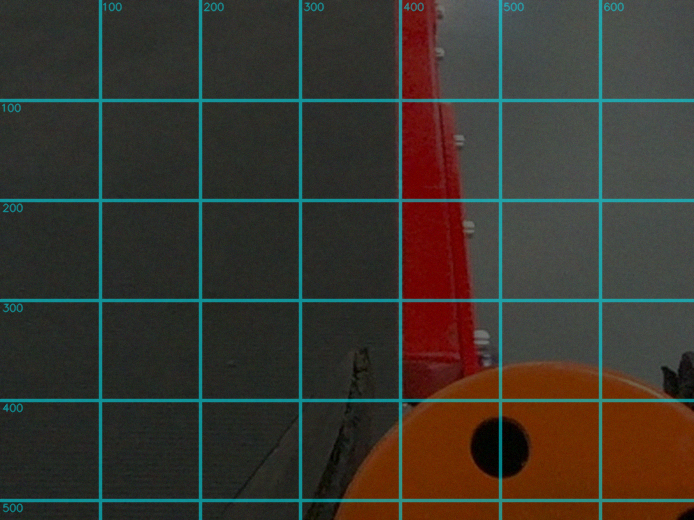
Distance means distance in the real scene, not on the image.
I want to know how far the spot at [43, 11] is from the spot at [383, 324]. 41.9 centimetres
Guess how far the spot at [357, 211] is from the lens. 41.1 centimetres
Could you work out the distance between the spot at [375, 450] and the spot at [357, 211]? 34.2 centimetres
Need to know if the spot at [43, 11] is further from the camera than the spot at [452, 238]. yes
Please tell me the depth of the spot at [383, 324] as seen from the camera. 35.3 centimetres
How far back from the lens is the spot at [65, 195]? 42.3 centimetres
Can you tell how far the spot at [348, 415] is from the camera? 8.3 centimetres
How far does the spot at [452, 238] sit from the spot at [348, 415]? 31.5 centimetres
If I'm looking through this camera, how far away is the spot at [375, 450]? 7.3 centimetres
